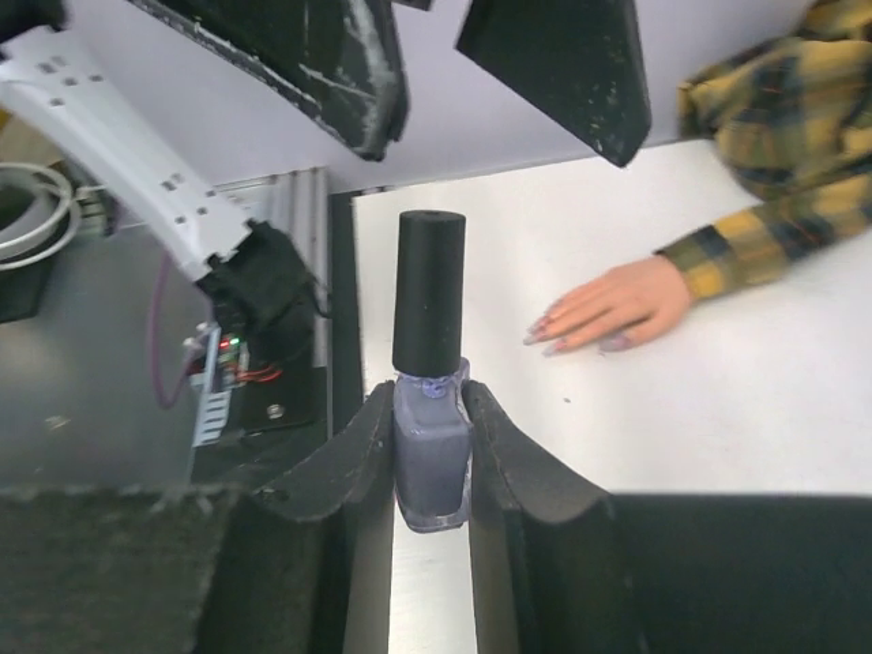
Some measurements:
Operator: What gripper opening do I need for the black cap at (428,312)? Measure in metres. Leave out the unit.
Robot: 0.013
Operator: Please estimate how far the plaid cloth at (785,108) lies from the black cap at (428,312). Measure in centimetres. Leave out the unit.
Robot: 68.4
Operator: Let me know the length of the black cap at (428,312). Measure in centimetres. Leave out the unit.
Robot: 3.3
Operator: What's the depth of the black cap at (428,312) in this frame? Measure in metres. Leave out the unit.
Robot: 0.104
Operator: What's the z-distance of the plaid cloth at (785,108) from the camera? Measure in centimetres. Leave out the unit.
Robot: 60.0
